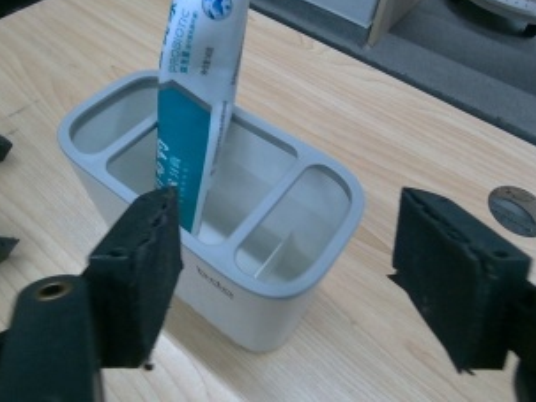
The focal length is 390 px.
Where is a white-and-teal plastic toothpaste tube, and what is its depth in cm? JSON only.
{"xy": [202, 43], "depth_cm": 16.4}
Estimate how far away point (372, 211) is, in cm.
30.7
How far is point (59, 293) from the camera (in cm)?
6.4
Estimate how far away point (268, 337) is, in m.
0.205
